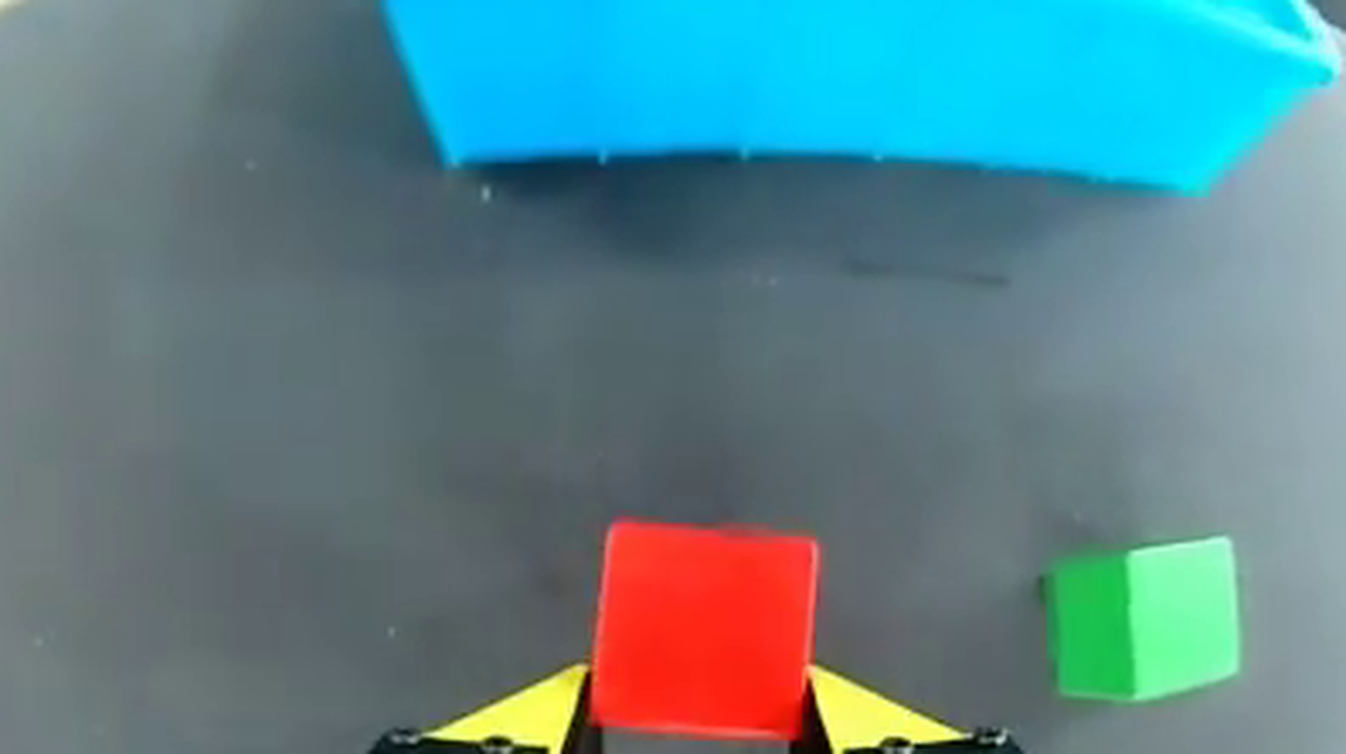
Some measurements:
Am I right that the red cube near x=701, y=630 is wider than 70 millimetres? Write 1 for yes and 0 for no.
0
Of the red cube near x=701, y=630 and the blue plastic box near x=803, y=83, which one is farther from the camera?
the blue plastic box
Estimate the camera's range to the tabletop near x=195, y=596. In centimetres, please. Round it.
around 13 centimetres
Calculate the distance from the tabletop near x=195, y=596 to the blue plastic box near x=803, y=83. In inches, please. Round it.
around 7 inches
